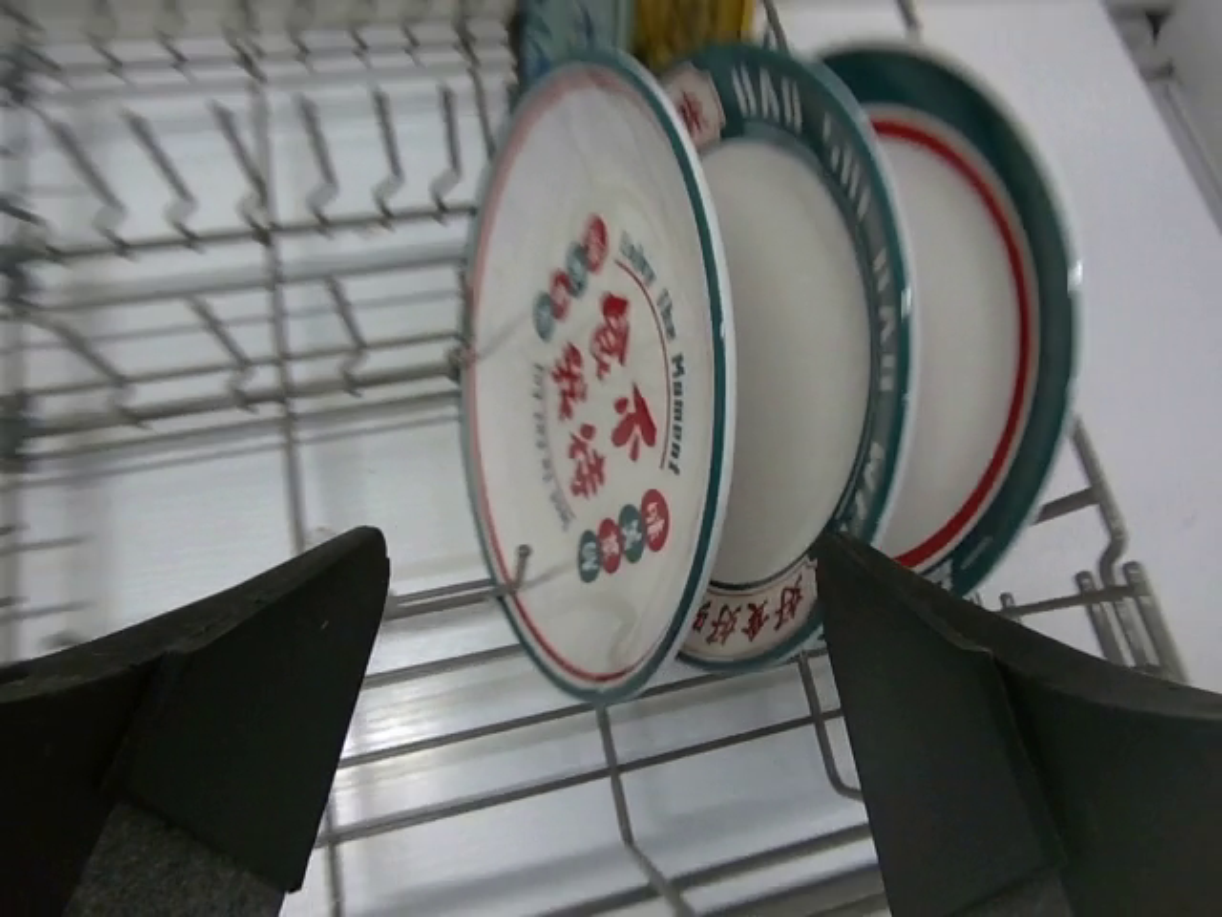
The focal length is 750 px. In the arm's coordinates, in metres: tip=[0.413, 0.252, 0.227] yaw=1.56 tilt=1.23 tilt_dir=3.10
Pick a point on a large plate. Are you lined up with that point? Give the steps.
Large plate: at (600, 333)
Going straight down, the gripper lands at: (586, 625)
Error right in the image ≈ 0.002 m
Error up in the image ≈ 0.087 m
Image right, in the arm's axes = (cos(yaw), sin(yaw)) = (cos(1.56), sin(1.56)) = (0.011, 1.000)
Image up, in the arm's axes = (-sin(yaw), cos(yaw)) = (-1.000, 0.011)
Move = error right × image right + error up × image up = 0.002 × (0.011, 1.000) + 0.087 × (-1.000, 0.011) = (-0.087, 0.003) m
Target = tip + move = (0.413, 0.252) + (-0.087, 0.003) = (0.326, 0.255) m
Distance to move = √((-0.087)² + 0.003²) = 0.087 m
Lined up (within 0.02 m)? 0.087 ≥ 0.02, so no
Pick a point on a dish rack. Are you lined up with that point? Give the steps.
Dish rack: at (239, 180)
Going straight down, the gripper lands at: (586, 625)
Error right in the image ≈ -0.178 m
Error up in the image ≈ 0.225 m
Image right, in the arm's axes = (cos(yaw), sin(yaw)) = (cos(1.56), sin(1.56)) = (0.011, 1.000)
Image up, in the arm's axes = (-sin(yaw), cos(yaw)) = (-1.000, 0.011)
Move = error right × image right + error up × image up = -0.178 × (0.011, 1.000) + 0.225 × (-1.000, 0.011) = (-0.227, -0.176) m
Target = tip + move = (0.413, 0.252) + (-0.227, -0.176) = (0.186, 0.076) m
Distance to move = √((-0.227)² + (-0.176)²) = 0.287 m
Lined up (within 0.02 m)? 0.287 ≥ 0.02, so no
